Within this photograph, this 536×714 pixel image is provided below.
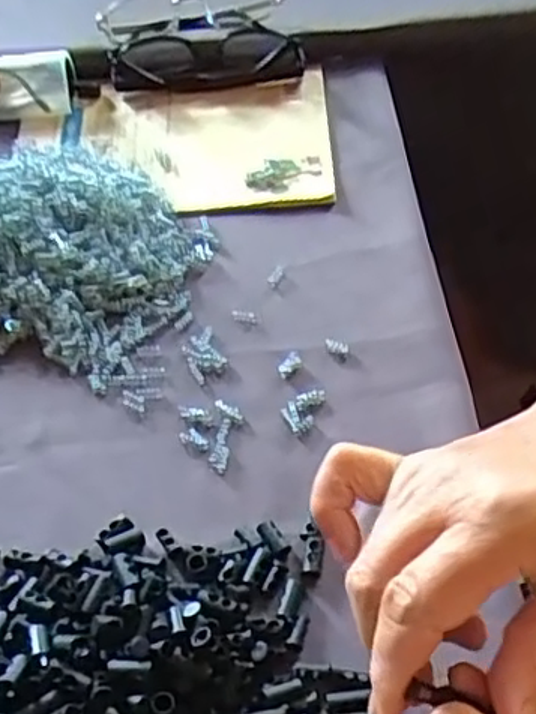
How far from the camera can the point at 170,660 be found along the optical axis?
1.112 ft

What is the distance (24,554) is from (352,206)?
291mm

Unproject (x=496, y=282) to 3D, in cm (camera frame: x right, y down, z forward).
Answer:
(24.3, -7.8, 89.4)

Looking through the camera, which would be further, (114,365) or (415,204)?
(415,204)

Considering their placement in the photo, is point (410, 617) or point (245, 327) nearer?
point (410, 617)

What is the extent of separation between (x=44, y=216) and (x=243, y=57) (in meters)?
0.211

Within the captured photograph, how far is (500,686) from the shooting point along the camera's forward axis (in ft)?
0.856

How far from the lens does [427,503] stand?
0.898ft

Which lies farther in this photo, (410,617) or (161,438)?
(161,438)

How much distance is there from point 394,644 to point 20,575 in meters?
0.204

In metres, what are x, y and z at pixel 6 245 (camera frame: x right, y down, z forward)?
(-0.147, -0.061, 0.502)

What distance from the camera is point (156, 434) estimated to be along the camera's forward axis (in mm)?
441

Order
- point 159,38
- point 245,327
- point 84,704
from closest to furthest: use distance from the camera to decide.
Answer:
1. point 84,704
2. point 245,327
3. point 159,38

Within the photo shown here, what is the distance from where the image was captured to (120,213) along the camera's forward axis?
525 millimetres

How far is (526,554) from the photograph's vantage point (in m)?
0.252

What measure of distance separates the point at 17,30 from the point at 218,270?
307mm

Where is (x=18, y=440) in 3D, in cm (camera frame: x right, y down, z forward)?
(-13.0, 4.5, 45.0)

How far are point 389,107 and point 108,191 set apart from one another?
0.695 feet

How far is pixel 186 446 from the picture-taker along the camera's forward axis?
1.421 feet

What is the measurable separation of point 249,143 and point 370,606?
1.264 ft

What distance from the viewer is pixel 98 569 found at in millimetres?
385

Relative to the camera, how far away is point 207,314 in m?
0.491

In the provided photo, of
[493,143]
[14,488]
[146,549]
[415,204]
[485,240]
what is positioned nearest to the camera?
[146,549]
